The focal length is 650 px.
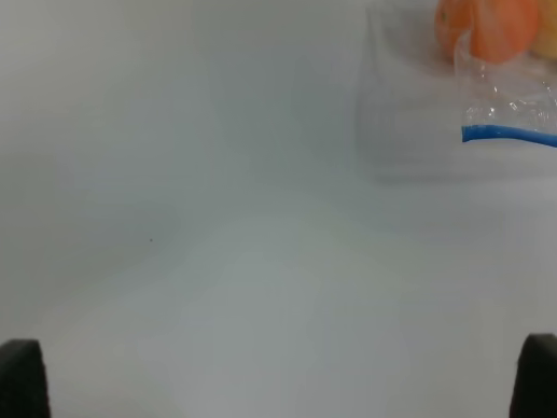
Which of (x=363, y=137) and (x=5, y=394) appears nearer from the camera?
(x=5, y=394)

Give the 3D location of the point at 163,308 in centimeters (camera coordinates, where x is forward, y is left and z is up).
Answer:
(43.3, 7.7, -6.6)

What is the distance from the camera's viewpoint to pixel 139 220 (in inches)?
18.45

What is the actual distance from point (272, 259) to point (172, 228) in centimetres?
7.5

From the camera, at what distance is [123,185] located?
0.483 meters

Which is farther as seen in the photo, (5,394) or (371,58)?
(371,58)

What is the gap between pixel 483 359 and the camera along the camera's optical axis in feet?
1.394

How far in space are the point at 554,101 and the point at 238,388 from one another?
0.352 m

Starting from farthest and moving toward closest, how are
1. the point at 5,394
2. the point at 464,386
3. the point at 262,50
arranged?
the point at 262,50, the point at 464,386, the point at 5,394

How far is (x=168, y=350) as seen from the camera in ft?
1.365

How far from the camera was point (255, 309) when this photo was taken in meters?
0.437

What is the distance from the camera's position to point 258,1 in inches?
23.65

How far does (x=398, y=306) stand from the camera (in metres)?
0.444

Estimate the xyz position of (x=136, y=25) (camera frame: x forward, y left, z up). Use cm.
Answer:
(57.2, 12.3, 15.9)

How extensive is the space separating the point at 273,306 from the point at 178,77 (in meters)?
0.218

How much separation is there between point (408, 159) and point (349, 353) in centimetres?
17.1

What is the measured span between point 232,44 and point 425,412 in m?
0.340

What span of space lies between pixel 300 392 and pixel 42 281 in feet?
0.611

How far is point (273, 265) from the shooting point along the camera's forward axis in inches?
17.99

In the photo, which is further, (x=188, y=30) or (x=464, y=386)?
(x=188, y=30)

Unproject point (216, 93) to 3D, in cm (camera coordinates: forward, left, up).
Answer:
(53.7, 5.1, 9.5)

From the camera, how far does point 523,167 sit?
1.707 ft

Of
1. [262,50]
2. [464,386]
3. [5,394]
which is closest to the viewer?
[5,394]
